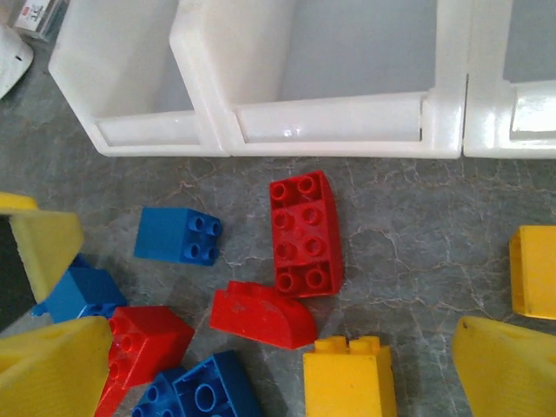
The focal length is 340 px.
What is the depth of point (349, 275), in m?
0.177
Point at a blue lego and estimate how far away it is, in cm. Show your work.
Pixel: (175, 234)
Edges: (138, 229), (216, 240)
Apparent span = √((216 − 138)² + (240 − 229)²) = 79 px
Real span ≈ 4.9 cm
Distance = focal length × real span / apparent span = 340 × 4.9 / 79 = 21.1 cm
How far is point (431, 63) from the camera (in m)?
0.181
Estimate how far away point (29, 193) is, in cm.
34.5
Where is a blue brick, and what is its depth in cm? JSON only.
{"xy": [215, 388], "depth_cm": 17.4}
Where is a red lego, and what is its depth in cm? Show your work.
Pixel: (249, 310)
Edges: (214, 300), (316, 328)
Apparent span = √((316 − 214)² + (328 − 300)²) = 106 px
Real span ≈ 5.4 cm
Distance = focal length × real span / apparent span = 340 × 5.4 / 106 = 17.3 cm
